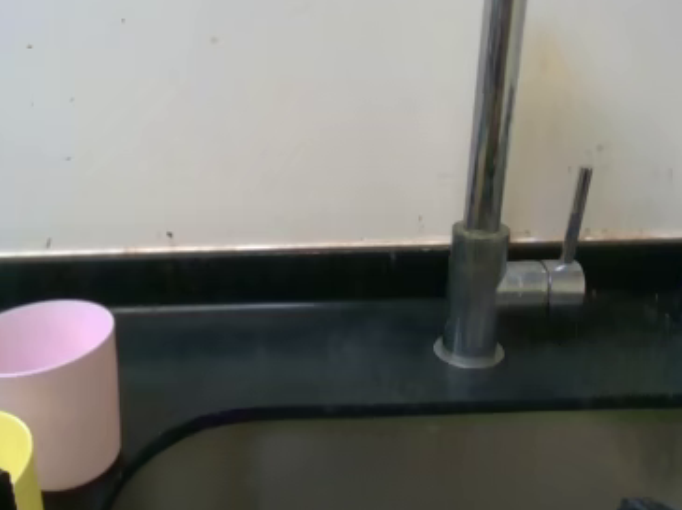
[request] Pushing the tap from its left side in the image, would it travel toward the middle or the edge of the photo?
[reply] The edge.
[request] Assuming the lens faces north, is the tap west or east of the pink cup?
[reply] East.
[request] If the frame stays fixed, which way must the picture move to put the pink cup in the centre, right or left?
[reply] Right.
